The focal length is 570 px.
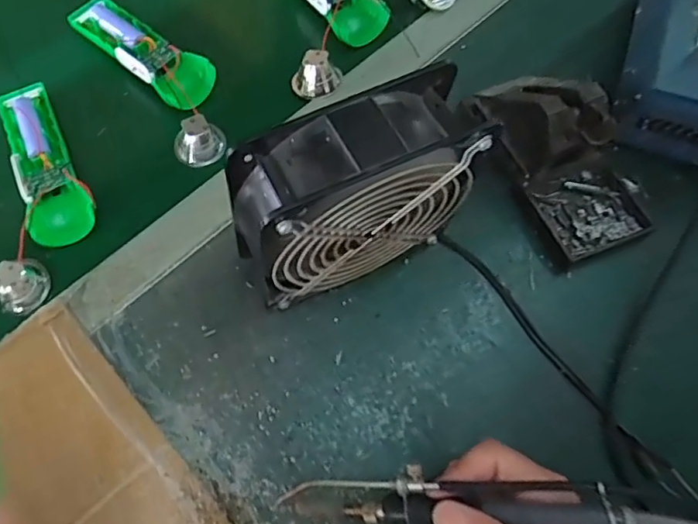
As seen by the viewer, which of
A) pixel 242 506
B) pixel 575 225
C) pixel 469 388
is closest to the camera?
pixel 242 506

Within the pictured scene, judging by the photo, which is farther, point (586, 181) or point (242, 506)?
point (586, 181)

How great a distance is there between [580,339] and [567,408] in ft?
0.16

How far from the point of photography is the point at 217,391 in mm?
391

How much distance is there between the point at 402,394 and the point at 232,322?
129mm

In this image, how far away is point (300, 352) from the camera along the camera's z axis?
16.10 inches

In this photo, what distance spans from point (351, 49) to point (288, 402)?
11.86 inches

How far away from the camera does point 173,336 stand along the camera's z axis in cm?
40.2

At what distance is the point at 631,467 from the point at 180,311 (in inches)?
12.27

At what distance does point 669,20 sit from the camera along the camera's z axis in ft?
1.35

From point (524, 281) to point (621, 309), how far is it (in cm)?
6.2

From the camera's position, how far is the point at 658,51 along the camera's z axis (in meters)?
0.42

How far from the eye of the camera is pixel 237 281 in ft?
1.39

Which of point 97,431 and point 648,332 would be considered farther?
point 648,332

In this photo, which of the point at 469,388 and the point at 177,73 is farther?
the point at 177,73

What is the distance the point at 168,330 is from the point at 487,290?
0.767 ft

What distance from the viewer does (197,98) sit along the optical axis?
48.1 centimetres

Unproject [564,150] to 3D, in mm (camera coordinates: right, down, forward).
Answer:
(144, -77, 430)

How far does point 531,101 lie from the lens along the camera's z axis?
0.42 meters

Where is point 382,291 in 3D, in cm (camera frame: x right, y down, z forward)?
(2.2, 2.2, 43.5)

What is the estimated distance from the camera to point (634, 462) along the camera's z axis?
39.7 centimetres

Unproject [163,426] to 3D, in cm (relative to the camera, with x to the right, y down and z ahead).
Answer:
(-12.7, 11.2, 37.4)

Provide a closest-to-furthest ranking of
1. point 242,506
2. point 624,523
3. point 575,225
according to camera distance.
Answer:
point 624,523 → point 242,506 → point 575,225
